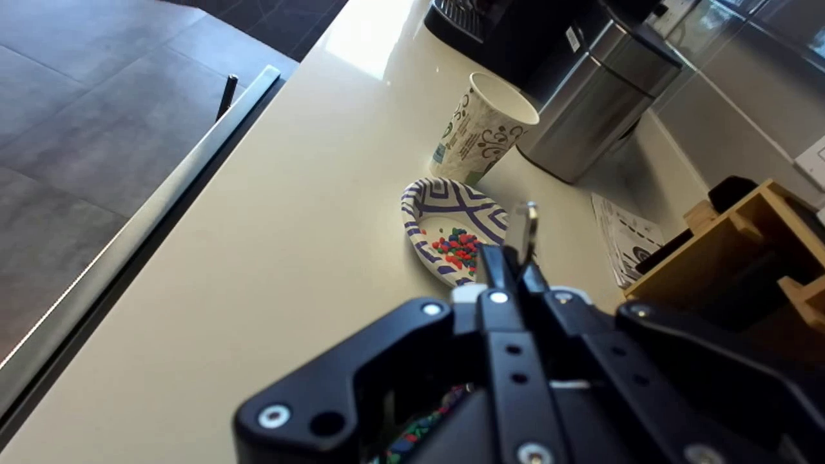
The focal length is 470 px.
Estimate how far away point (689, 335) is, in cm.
11.0
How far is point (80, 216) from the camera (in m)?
1.19
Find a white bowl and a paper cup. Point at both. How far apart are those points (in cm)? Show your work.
White bowl: pixel (445, 205), depth ≈ 48.7 cm
Paper cup: pixel (494, 116), depth ≈ 47.2 cm
Gap across the image ≈ 9.9 cm
Depth gap = 48.7 - 47.2 = 1.5 cm
Total distance = √(gap across the image² + depth gap²) = √(9.9² + 1.5²) = 10.0 cm
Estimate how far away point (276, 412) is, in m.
0.09
